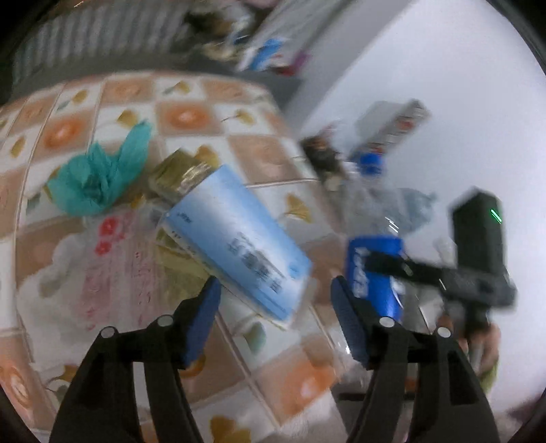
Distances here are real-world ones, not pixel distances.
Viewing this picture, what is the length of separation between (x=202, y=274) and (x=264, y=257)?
0.055m

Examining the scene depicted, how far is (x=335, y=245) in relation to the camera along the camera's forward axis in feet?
0.936

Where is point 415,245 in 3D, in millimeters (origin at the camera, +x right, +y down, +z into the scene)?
(1111, 122, 1361)

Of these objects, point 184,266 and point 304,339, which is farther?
point 304,339

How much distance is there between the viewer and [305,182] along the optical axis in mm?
319

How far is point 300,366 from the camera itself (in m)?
0.178

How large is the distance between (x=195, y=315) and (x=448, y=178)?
1.618 meters

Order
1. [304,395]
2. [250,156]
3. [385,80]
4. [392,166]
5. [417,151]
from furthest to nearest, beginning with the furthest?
[392,166], [417,151], [385,80], [250,156], [304,395]

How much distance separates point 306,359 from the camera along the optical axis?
0.185 m

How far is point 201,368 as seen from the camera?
13.9 centimetres

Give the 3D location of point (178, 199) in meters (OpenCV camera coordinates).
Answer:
(-0.087, -0.029, 0.181)

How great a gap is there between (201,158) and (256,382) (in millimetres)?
256

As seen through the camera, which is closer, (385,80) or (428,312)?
(385,80)

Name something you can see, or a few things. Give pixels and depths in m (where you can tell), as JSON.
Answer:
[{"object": "white wall", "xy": [444, 68]}, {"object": "crumpled teal paper", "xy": [99, 177], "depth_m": 0.126}, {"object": "light blue box", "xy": [239, 245], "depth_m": 0.161}, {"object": "pink-printed white wrapper", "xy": [102, 266]}, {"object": "gold wrapper", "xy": [177, 174], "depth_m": 0.183}, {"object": "table", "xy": [273, 153], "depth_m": 0.316}]

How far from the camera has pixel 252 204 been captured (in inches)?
6.92

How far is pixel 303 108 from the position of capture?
1.129 meters

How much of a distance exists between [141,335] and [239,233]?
0.353 ft

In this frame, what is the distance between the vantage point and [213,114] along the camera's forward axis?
29.7cm
